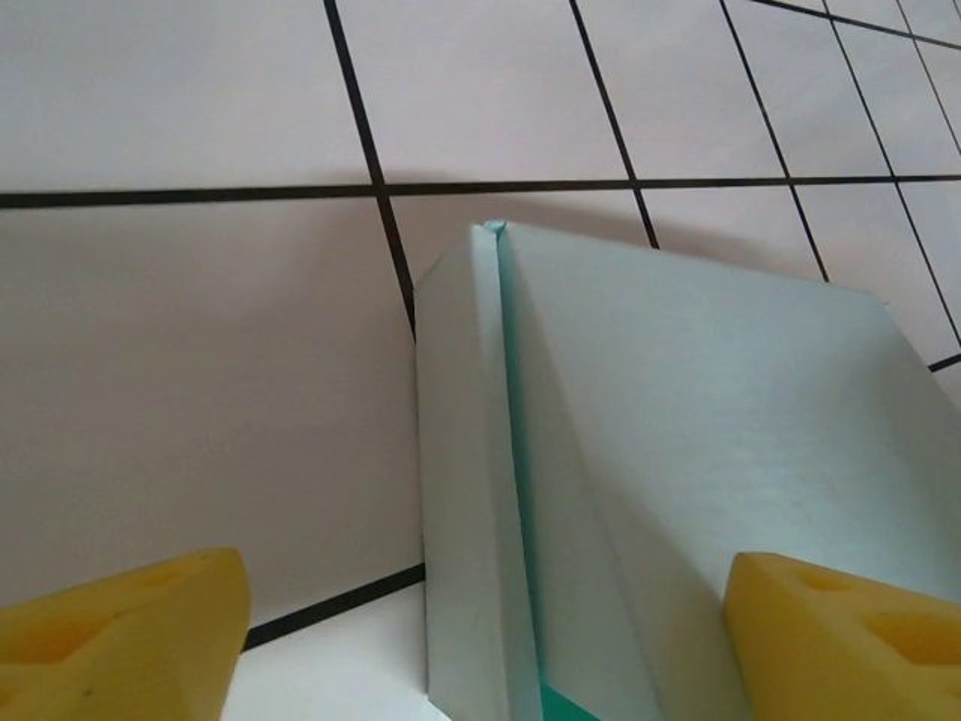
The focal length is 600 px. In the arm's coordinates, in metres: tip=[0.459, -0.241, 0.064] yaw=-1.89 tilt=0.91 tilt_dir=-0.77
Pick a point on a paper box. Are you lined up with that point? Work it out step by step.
Paper box: pixel (677, 451)
Where the gripper would land if lowered vertically: (374, 576)
Gap right in the image ≈ 0.034 m
Gap up in the image ≈ 0.022 m
Image right, in the arm's axes = (cos(yaw), sin(yaw)) = (cos(-1.89), sin(-1.89)) = (-0.314, -0.949)
Image up, in the arm's axes = (-sin(yaw), cos(yaw)) = (0.949, -0.314)
Move = gap right × image right + gap up × image up = 0.034 × (-0.314, -0.949) + 0.022 × (0.949, -0.314) = (0.010, -0.039) m
Target = tip + move = (0.459, -0.241) + (0.010, -0.039) = (0.469, -0.280) m
Distance to move = √(0.010² + (-0.039)²) = 0.040 m
Lined up (within 0.02 m)? 0.040 ≥ 0.02, so no
